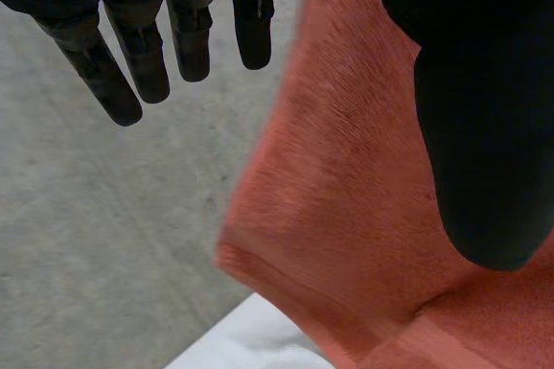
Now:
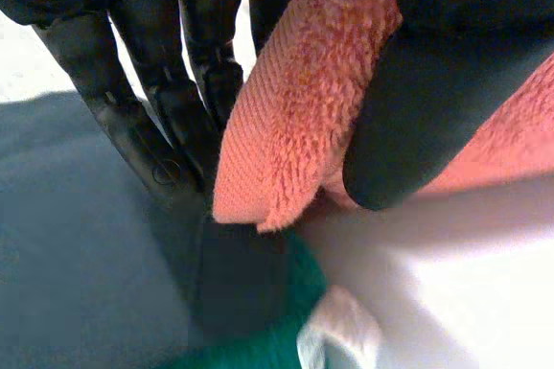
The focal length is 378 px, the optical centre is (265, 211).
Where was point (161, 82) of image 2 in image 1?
moved
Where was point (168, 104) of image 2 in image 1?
moved
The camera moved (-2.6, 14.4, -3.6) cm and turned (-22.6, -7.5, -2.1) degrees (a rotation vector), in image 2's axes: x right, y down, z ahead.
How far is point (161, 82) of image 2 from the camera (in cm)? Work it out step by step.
Match in image 1: it moved, so can't triangulate
Depth by eye ~ 12.7 cm
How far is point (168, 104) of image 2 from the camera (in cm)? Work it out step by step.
Match in image 1: it moved, so can't triangulate
Depth by eye ~ 12.6 cm
